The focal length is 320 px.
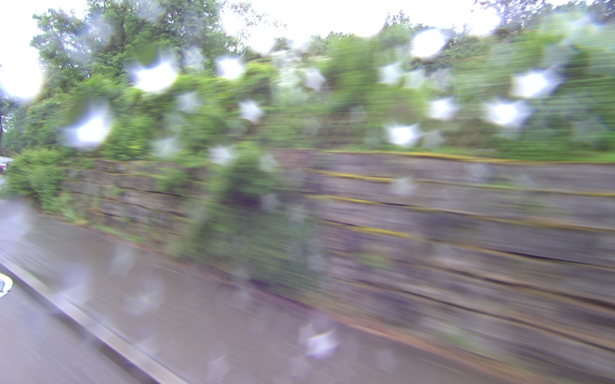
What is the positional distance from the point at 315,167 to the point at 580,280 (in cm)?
346

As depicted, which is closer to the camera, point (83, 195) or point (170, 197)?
point (170, 197)

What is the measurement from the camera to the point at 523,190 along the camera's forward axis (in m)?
3.61

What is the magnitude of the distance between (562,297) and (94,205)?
9.77 meters

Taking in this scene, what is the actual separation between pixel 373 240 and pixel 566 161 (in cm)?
239

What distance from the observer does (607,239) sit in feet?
10.1

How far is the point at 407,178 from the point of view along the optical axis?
437cm

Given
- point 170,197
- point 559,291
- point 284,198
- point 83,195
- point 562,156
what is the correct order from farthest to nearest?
point 83,195
point 170,197
point 284,198
point 562,156
point 559,291

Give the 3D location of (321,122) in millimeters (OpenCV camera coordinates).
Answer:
(215, -1326, 5570)

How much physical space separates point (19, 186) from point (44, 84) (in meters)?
38.1

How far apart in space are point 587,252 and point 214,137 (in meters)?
6.40

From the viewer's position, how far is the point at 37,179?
10.1 meters

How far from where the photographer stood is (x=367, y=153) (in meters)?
5.00

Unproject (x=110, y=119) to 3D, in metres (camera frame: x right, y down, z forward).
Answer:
(-6.40, -2.53, 10.20)

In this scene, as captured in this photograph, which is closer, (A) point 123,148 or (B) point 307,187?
(B) point 307,187

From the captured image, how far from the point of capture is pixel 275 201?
510 cm

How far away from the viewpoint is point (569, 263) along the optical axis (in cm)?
317

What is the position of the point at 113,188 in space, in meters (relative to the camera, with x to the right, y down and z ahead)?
(-4.99, -0.31, 8.06)

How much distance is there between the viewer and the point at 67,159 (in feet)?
38.8

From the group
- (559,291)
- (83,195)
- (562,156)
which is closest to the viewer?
(559,291)

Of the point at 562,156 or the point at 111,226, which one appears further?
the point at 111,226

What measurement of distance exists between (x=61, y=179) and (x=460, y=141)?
11377 millimetres

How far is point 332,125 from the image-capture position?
5.68 m
